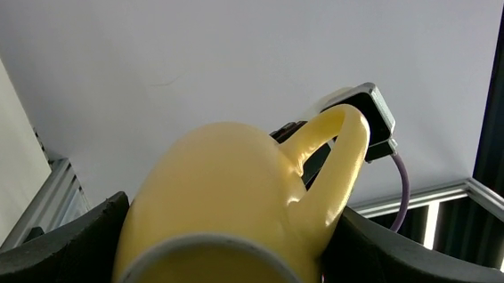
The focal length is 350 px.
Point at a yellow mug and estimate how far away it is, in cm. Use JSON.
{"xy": [225, 235], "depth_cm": 8.5}
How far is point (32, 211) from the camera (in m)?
0.549
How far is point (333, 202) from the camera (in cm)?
10.0
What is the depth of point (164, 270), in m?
0.088
